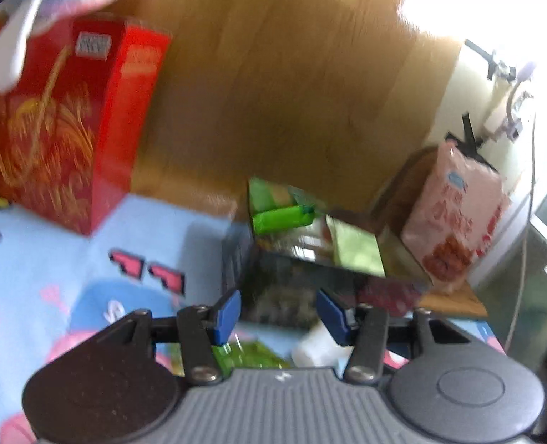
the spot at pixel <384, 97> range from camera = 29.7 cm
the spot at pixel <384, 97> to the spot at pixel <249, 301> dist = 29.5 cm
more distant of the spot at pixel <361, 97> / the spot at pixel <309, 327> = the spot at pixel <361, 97>
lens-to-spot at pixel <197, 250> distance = 27.4 cm
